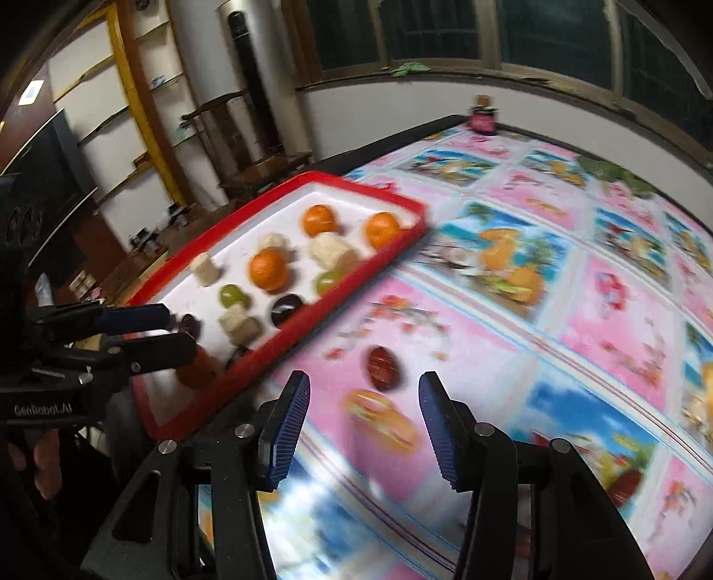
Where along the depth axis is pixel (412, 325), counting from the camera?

19.3cm.

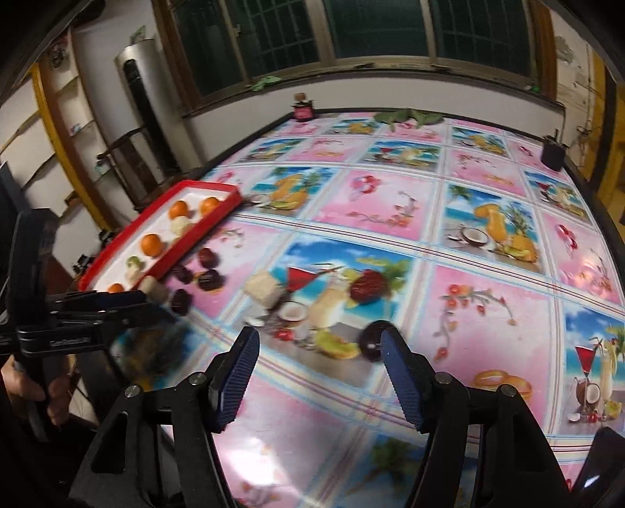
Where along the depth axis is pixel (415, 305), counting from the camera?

18.0cm.

